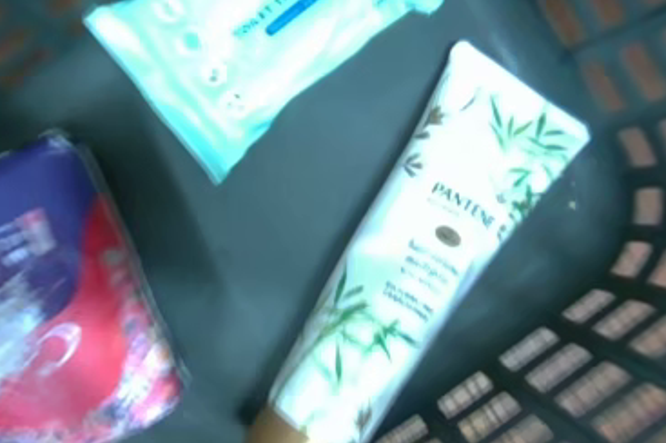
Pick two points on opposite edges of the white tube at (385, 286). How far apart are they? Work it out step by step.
Real span ≈ 18.2 cm
Opposite edges: (290, 423), (527, 85)
Span in pixels = √((527 - 290)² + (423 - 85)²) = 413 px
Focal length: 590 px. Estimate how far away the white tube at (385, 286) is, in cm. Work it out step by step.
Depth = focal length · real span / span in pixels = 590 · 18.2 / 413 = 26.0 cm
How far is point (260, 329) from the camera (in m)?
0.286
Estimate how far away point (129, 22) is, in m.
0.241
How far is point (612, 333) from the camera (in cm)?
23.6
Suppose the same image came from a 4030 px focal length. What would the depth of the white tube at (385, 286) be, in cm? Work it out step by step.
Depth = focal length · real span / span in pixels = 4030 · 18.2 / 413 = 177.6 cm
